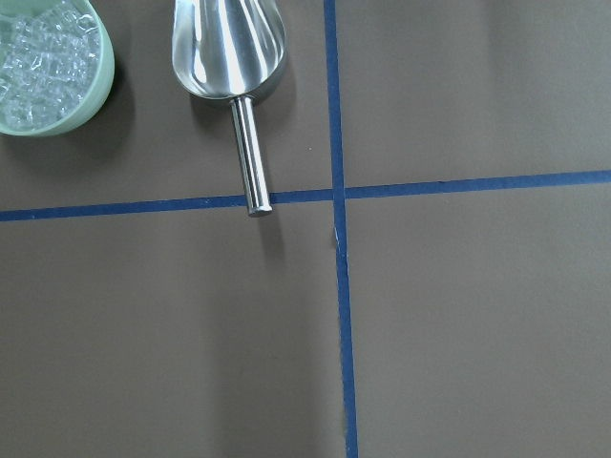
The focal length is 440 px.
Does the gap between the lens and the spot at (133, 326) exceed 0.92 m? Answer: no
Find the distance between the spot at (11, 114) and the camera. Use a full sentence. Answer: Along the camera's viewing axis, the spot at (11, 114) is 0.378 m out.
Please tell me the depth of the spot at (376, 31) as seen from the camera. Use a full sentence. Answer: The distance between the lens and the spot at (376, 31) is 0.383 m.
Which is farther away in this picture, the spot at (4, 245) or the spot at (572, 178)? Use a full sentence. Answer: In this photo, of the spot at (4, 245) and the spot at (572, 178), the more distant one is the spot at (4, 245).
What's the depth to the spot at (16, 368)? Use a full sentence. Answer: From the look of it, the spot at (16, 368) is 0.407 m from the camera.
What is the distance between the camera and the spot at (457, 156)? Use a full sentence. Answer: The estimated depth of the spot at (457, 156) from the camera is 0.369 m.
